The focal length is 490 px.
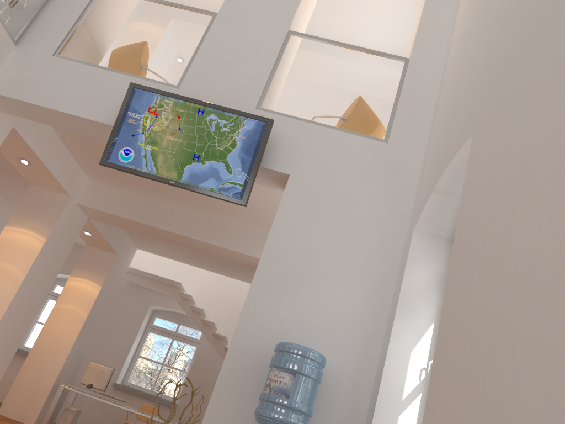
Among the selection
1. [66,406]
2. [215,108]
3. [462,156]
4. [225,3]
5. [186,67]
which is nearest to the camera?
[462,156]

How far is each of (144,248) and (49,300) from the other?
129 inches

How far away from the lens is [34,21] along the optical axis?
522 cm

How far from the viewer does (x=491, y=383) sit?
143 centimetres

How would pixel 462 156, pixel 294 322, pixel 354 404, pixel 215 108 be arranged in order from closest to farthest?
1. pixel 462 156
2. pixel 354 404
3. pixel 294 322
4. pixel 215 108

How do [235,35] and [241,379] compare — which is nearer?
[241,379]

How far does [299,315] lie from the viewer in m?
3.86

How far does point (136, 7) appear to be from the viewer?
17.6 feet

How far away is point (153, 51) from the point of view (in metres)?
5.08

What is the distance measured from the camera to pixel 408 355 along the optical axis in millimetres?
3431

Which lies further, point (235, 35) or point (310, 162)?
point (235, 35)

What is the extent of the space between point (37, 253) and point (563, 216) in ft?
21.5

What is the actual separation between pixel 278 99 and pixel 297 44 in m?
0.75

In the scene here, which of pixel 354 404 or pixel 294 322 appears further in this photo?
pixel 294 322

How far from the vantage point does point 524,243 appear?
4.87ft

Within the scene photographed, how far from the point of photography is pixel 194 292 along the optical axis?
10.5m

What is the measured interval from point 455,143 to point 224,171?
199 cm

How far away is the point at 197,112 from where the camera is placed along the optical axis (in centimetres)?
442

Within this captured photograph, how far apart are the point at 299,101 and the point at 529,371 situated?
154 inches

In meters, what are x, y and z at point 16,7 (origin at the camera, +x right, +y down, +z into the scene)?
(-2.69, -2.07, 4.95)

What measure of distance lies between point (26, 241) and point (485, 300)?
6364 mm

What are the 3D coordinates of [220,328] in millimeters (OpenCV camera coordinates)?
(-1281, 2418, 10186)

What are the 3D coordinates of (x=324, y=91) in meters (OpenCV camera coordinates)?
(0.41, -1.20, 4.86)
